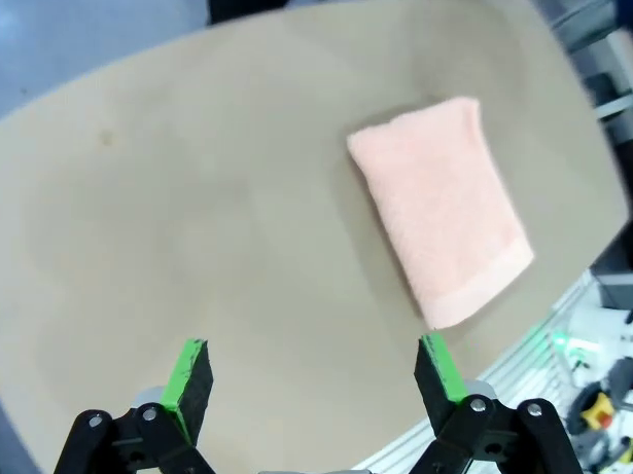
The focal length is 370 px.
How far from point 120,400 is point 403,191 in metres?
0.40

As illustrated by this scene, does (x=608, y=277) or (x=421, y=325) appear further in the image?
(x=608, y=277)

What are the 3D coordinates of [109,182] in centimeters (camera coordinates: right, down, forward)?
(-23.2, -6.2, 37.2)

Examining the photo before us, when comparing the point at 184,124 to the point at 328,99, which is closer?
the point at 184,124

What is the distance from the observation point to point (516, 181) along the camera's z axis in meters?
0.55

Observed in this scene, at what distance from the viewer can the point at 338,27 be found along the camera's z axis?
19.14 inches

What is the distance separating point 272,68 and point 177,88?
0.406ft

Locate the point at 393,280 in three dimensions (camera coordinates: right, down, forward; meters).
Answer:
(0.097, 0.054, 0.461)

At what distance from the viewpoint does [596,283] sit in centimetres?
79.1

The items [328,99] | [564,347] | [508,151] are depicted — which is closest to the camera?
[328,99]

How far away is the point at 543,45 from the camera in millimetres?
648

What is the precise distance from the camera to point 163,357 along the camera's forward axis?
36.7cm

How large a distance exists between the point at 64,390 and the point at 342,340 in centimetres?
33.4

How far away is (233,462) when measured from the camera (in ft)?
1.22

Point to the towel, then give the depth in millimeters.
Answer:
[440,206], 423 millimeters

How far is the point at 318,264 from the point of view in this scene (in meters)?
0.43

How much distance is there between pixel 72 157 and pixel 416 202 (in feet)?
1.32

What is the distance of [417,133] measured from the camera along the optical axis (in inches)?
16.72
